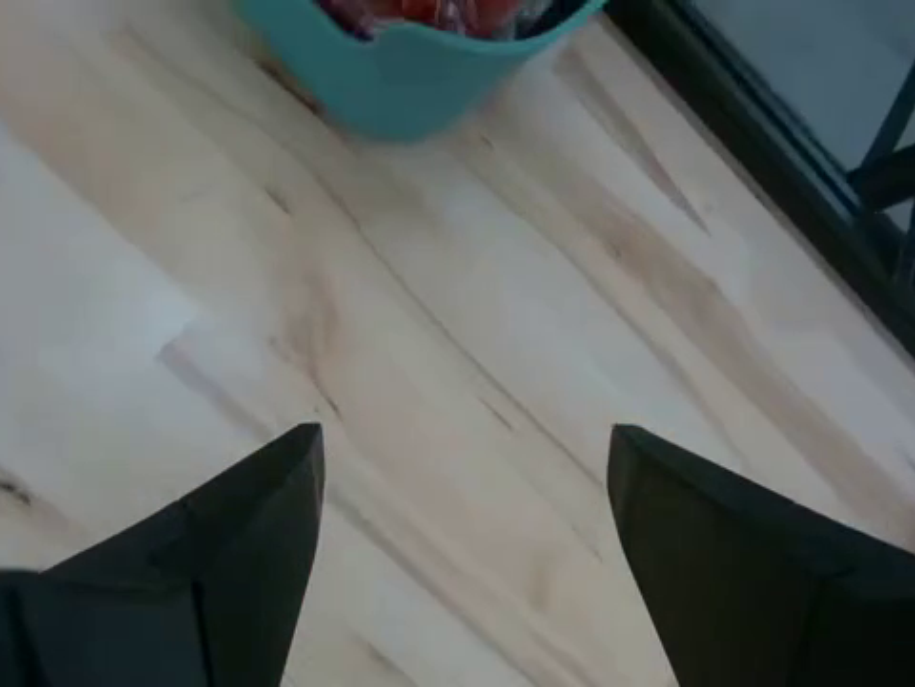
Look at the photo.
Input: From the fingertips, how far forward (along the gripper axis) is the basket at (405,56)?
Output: 3.9 inches.
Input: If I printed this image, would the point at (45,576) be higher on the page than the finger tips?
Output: No.
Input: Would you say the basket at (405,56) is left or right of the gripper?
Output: Left.
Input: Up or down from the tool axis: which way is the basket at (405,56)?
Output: Up.
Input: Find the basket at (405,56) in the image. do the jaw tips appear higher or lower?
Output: Lower.
